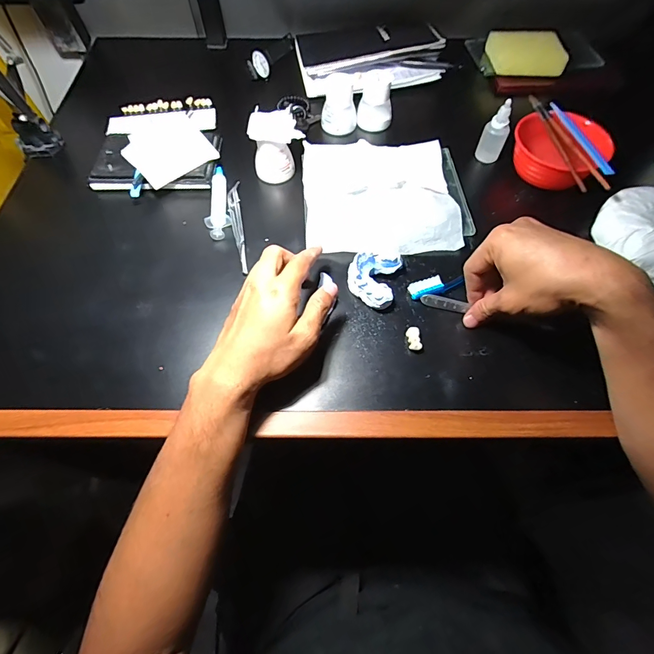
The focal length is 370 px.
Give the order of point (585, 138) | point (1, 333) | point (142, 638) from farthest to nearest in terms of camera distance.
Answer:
point (585, 138), point (1, 333), point (142, 638)

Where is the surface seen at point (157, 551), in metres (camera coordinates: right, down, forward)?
(-0.124, 0.164, 0.269)

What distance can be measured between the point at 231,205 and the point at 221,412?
0.27 meters

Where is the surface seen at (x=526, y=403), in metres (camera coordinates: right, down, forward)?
(0.221, 0.085, 0.409)

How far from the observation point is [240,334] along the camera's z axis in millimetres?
310

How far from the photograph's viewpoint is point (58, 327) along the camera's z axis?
38.8 centimetres

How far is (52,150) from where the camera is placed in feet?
1.67

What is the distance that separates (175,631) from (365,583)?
0.27 meters

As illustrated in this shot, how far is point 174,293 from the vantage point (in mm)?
399

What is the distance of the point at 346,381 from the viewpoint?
0.35 m

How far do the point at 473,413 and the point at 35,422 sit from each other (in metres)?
0.39

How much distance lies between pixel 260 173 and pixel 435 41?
0.34m

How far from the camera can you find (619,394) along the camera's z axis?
0.962 feet

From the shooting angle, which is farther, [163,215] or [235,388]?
[163,215]

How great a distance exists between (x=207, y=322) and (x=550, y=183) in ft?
1.40

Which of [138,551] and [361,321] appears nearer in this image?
[138,551]

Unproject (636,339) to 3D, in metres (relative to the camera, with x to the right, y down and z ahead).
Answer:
(0.224, 0.009, 0.267)

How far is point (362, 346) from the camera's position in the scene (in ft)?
1.22

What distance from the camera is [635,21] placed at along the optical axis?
58.7cm

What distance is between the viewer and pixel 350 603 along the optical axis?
42.8 cm

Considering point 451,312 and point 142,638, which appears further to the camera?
point 451,312

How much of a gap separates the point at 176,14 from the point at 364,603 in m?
0.93

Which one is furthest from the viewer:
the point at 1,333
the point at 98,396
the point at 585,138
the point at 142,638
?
the point at 585,138
